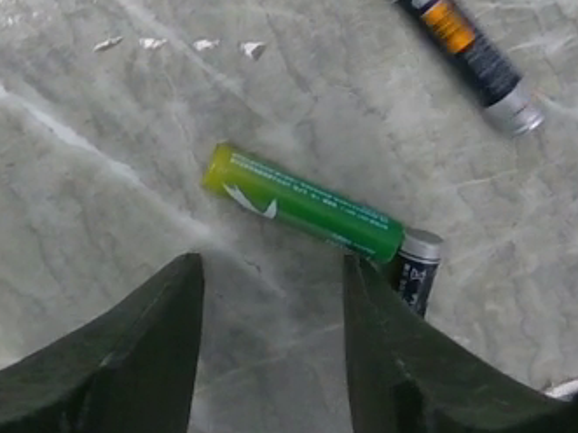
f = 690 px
measured fingertip distance to the green battery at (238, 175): 24 millimeters
